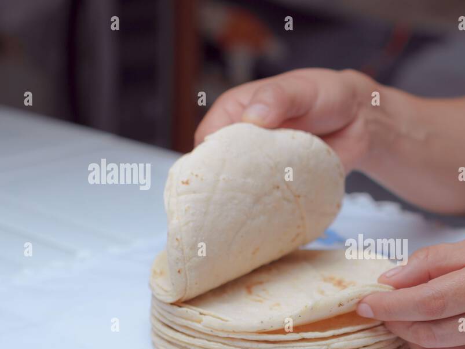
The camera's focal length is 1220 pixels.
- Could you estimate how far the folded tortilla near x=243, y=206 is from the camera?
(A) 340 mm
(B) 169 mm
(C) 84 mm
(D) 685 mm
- D
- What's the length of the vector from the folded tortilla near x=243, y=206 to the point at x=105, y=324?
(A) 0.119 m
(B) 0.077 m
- A
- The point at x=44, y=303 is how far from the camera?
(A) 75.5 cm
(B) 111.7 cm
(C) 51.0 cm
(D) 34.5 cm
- A
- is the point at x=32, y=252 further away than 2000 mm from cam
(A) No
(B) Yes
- A
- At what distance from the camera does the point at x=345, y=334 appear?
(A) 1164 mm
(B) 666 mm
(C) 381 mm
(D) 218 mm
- B
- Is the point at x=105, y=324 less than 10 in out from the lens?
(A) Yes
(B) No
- B
